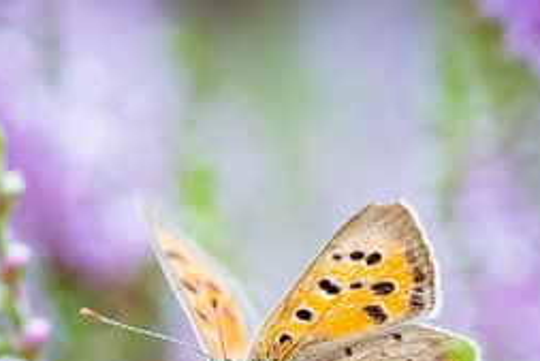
- distance from the butterfly near (327, 327) to point (319, 319)?
- 0.001 m
- Guess how far point (500, 203) is from the lens.
- 0.168 m
- How distant is point (353, 310) from point (500, 203)?
- 0.051 m
- How far off is the butterfly near (327, 327) from whoever took this picture?
- 0.124 m
- does point (378, 293) sit further than 0.2 m away from the lens
- No
- Point (353, 310) is how far from the camera?
- 0.122 m
- Could you estimate how far point (319, 319) is from the camera?
- 0.123 m
